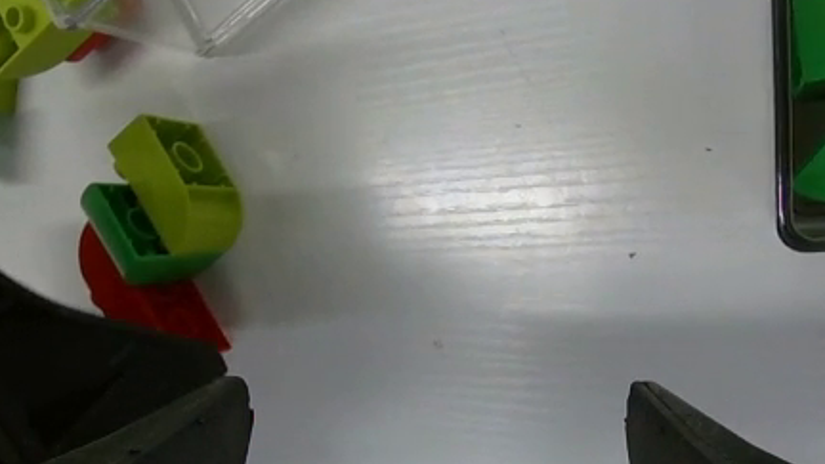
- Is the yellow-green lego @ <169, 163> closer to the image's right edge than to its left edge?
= no
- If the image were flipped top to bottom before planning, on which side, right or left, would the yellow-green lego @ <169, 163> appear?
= left
